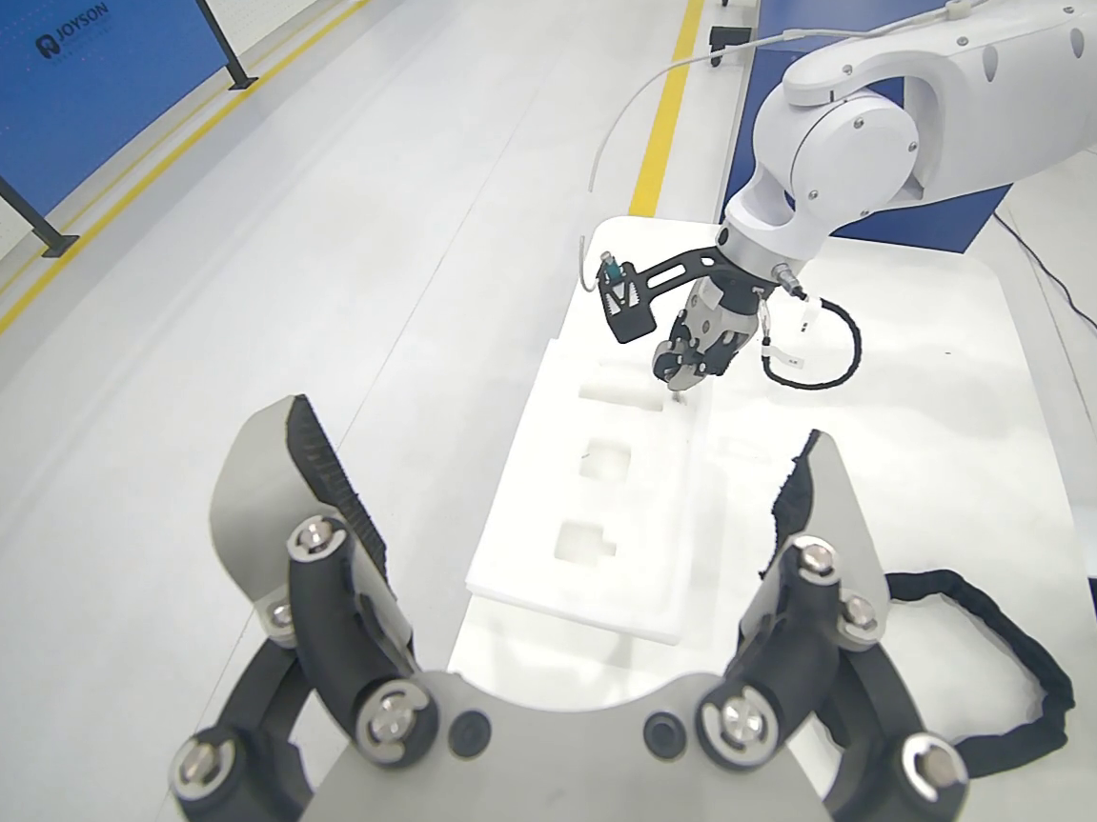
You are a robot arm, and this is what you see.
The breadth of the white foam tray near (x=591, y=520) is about 7.7 inches.
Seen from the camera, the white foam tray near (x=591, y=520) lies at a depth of 17.7 inches.
